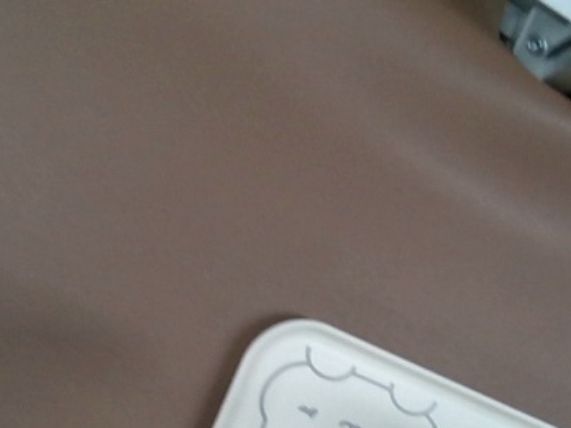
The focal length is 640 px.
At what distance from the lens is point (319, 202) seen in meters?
0.335

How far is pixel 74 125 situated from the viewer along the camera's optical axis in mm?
311

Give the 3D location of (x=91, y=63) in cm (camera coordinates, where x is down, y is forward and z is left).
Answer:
(-7.4, 31.7, 9.6)

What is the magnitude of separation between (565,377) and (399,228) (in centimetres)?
12.9

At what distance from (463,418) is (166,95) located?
230 millimetres

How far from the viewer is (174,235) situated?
0.315 m

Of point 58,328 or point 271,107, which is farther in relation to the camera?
point 271,107

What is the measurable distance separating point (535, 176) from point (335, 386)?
16.5cm

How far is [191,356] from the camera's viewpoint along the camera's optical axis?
0.310 m

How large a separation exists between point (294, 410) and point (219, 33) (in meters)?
0.196

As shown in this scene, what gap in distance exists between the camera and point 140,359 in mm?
304

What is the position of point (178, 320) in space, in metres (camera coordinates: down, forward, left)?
(0.053, 0.310, 0.053)

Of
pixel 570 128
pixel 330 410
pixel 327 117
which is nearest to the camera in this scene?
pixel 330 410

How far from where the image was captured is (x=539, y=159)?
366 mm

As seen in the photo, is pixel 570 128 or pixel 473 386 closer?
pixel 473 386

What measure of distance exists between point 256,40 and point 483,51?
5.06 inches

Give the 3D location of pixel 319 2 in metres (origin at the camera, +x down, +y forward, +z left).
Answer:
(-0.111, 0.348, -0.018)

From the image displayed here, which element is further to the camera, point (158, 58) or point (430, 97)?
point (430, 97)

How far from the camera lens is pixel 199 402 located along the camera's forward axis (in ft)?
1.009

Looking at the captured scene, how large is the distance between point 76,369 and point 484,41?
0.281 meters

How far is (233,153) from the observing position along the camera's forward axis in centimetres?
32.7

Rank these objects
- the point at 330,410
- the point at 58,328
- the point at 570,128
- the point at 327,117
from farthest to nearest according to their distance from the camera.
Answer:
the point at 570,128 > the point at 327,117 > the point at 330,410 > the point at 58,328

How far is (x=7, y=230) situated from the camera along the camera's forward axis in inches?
11.73
